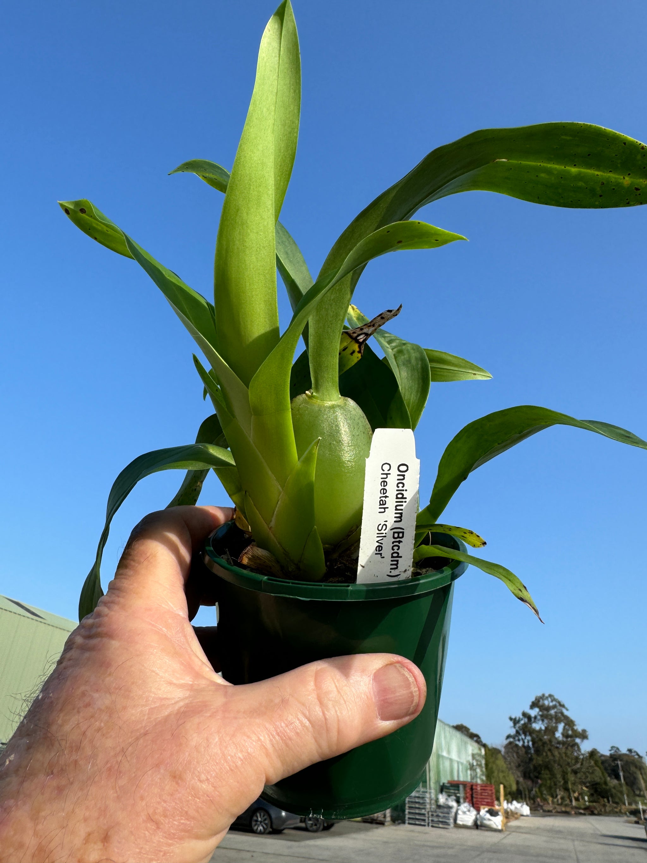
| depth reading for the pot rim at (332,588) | 10.1 inches |
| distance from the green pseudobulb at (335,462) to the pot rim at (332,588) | 2.0 inches |
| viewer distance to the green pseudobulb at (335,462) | 11.0 inches |
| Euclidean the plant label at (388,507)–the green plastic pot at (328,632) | 2.1 inches |
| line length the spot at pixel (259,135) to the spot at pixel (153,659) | 8.0 inches |
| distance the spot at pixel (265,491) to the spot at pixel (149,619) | 2.7 inches |
